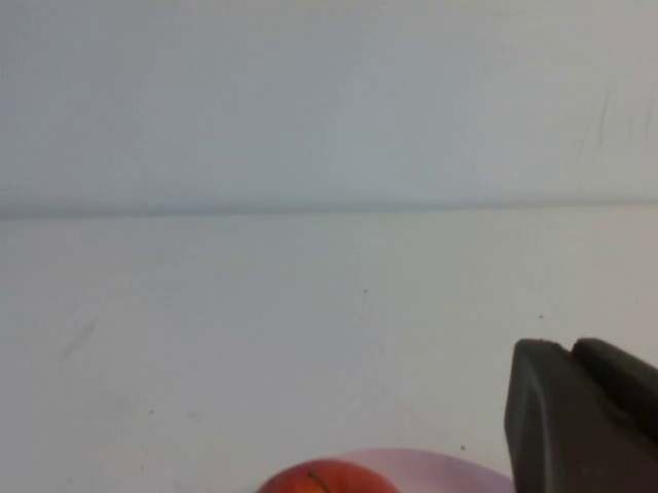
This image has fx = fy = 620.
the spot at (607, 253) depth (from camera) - 67.8cm
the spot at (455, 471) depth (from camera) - 34.9cm
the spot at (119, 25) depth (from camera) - 64.6cm
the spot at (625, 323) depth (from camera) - 53.9cm
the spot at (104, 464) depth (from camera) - 36.9cm
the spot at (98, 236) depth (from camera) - 68.9cm
